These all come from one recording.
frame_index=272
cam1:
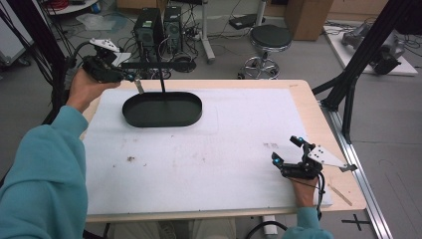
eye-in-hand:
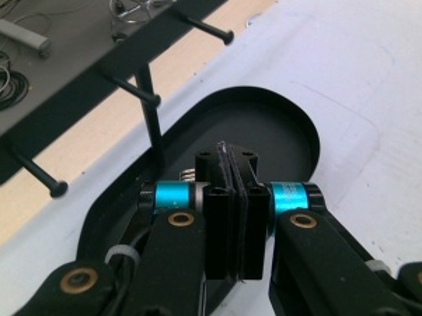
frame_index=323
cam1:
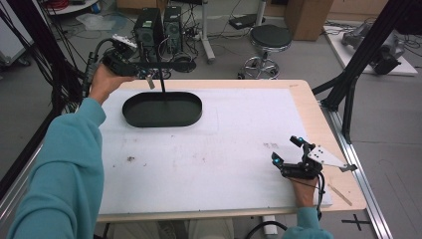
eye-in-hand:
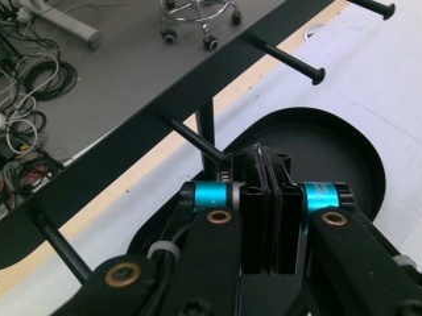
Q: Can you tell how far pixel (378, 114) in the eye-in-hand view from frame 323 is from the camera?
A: 0.337 metres.
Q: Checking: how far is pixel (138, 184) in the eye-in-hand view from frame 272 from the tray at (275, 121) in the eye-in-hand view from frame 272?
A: 0.182 metres.
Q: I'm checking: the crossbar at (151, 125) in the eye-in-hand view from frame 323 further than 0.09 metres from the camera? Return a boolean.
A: True
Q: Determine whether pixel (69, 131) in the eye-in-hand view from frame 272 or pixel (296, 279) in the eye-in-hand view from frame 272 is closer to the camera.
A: Pixel (296, 279) in the eye-in-hand view from frame 272.
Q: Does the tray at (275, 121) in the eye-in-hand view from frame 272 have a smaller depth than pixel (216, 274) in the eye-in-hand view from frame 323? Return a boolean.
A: False
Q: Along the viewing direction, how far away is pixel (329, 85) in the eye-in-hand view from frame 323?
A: 0.363 metres.
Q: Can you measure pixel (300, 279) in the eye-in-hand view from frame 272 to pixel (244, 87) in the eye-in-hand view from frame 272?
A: 0.328 metres.
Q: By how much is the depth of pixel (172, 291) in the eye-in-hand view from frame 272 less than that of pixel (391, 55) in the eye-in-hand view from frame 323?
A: 0.329 metres.
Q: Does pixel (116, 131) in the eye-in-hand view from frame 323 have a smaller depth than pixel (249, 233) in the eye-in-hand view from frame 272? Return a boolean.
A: False
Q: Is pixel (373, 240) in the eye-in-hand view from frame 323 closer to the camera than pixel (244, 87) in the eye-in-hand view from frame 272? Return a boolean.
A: True
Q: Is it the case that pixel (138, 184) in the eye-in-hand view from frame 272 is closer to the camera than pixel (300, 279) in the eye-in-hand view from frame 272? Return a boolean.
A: False
